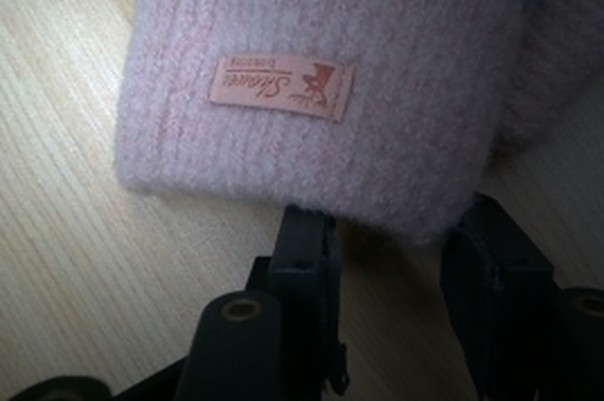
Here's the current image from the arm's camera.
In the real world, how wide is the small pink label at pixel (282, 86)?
1.1 centimetres.
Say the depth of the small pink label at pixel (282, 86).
9.7 centimetres.
